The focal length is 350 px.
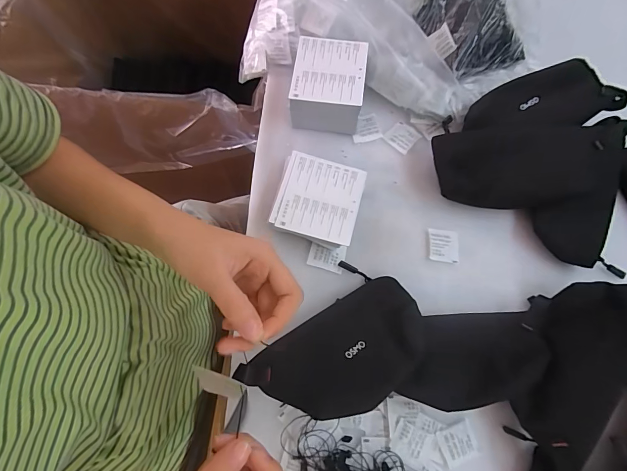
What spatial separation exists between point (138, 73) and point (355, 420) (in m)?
1.335

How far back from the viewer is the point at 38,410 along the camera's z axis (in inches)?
8.80

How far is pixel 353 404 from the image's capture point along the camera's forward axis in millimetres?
306

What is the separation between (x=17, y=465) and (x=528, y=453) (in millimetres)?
464

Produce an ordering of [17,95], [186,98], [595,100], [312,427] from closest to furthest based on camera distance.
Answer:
[17,95] < [312,427] < [595,100] < [186,98]

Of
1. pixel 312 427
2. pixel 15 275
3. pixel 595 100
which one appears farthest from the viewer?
pixel 595 100

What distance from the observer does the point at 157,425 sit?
1.113ft

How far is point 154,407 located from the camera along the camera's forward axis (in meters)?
0.337

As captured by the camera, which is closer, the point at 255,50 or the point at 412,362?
the point at 412,362

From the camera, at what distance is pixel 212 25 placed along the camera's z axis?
1.037m

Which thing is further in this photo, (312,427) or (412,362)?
(312,427)

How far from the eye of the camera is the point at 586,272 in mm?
436

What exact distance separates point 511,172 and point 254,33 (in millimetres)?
392

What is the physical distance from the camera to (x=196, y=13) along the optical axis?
1012 millimetres

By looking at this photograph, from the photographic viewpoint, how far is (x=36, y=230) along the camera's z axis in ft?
0.743

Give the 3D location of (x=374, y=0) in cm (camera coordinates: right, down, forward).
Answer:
(7.4, -29.0, 44.0)

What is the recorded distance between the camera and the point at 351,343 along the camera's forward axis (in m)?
0.344

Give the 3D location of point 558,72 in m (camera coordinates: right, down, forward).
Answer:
(0.305, -0.204, 0.456)

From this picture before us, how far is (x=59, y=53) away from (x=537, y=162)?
3.665 feet

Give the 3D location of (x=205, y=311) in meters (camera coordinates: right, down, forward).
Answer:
(-0.134, 0.094, 0.422)

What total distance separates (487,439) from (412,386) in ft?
0.384

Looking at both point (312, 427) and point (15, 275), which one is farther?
point (312, 427)

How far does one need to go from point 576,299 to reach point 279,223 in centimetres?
33.8
